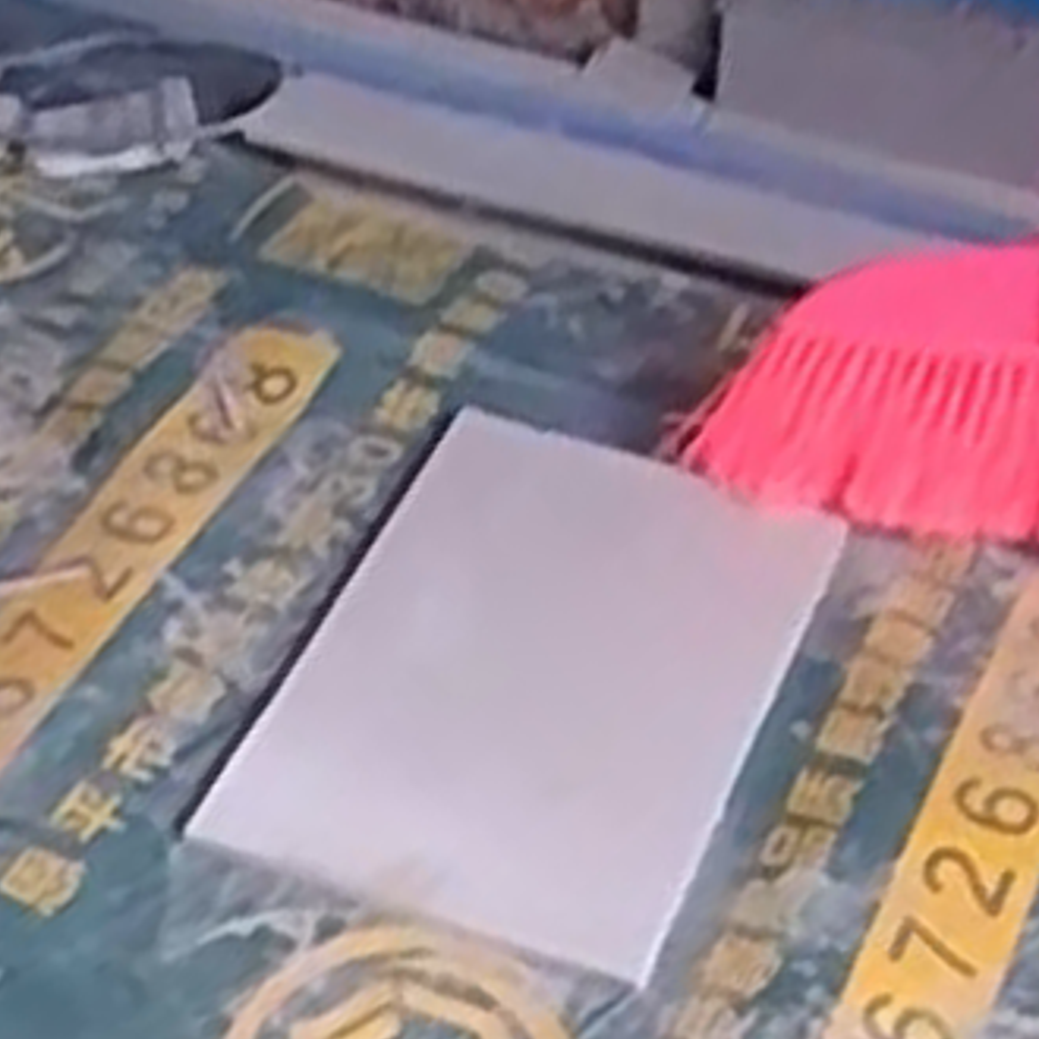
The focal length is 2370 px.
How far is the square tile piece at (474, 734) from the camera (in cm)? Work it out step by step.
Endpoints: (617, 448), (406, 911)
Physical span ~ 27.1 cm
Span in the image = sqrt((617 - 406)**2 + (911 - 448)**2) = 509 px
Distance from the camera = focal length * physical span / span in the image = 2370 * 27.1 / 509 = 126.2 cm
